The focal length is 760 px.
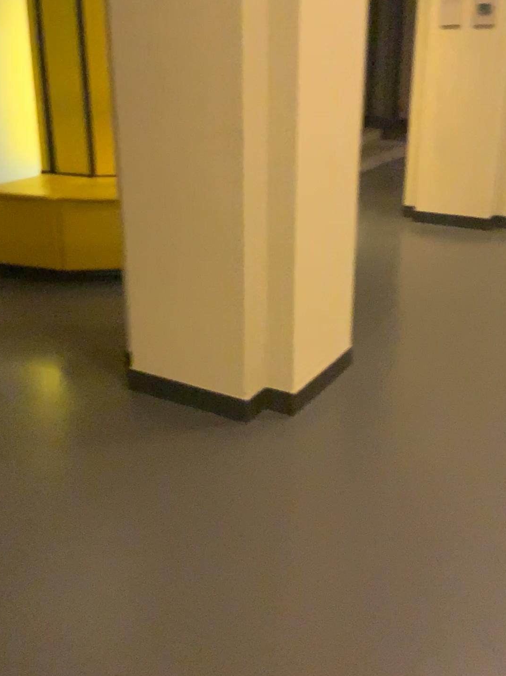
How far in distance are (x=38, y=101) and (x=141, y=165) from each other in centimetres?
218

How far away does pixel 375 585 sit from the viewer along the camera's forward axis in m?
2.05

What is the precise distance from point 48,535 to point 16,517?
143 millimetres

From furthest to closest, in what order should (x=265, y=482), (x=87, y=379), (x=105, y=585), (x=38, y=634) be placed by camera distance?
(x=87, y=379)
(x=265, y=482)
(x=105, y=585)
(x=38, y=634)

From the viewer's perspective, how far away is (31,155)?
4.68m

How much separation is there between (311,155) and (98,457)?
4.14ft

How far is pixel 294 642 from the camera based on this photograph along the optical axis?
187 cm

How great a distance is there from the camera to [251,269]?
2.62m

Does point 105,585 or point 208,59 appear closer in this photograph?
point 105,585

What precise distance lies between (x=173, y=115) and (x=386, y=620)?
1704mm

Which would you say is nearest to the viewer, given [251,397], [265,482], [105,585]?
[105,585]

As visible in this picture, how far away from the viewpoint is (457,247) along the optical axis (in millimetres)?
4845

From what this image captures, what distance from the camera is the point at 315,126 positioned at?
2.60m

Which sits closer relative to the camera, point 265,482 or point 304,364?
point 265,482

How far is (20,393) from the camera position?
307 centimetres

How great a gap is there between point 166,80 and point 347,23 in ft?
2.36

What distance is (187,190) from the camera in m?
2.65

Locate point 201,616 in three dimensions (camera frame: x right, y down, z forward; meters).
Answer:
(-0.13, 0.69, 1.95)

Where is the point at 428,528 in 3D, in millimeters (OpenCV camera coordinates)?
(517, 556, 2264)

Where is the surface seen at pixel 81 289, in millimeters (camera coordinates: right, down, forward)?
(-952, -266, 4232)

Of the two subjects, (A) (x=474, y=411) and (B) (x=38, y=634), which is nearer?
(B) (x=38, y=634)

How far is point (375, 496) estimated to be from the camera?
2.42 m

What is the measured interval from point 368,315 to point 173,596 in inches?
82.9
